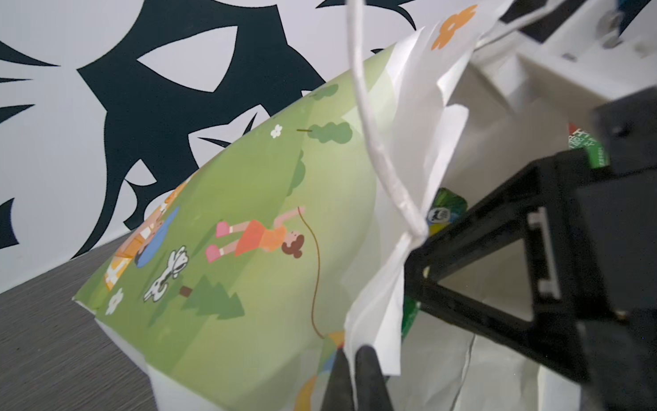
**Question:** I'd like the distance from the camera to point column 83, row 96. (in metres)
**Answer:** 0.350 metres

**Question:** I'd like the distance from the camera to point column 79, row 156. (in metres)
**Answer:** 0.377 metres

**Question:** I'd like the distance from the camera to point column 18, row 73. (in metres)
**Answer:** 0.318 metres

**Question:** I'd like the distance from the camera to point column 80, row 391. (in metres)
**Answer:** 0.287 metres

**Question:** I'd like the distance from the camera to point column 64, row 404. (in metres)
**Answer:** 0.282 metres

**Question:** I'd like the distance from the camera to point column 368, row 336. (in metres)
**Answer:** 0.092 metres

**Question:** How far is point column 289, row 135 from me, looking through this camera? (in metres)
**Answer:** 0.154 metres

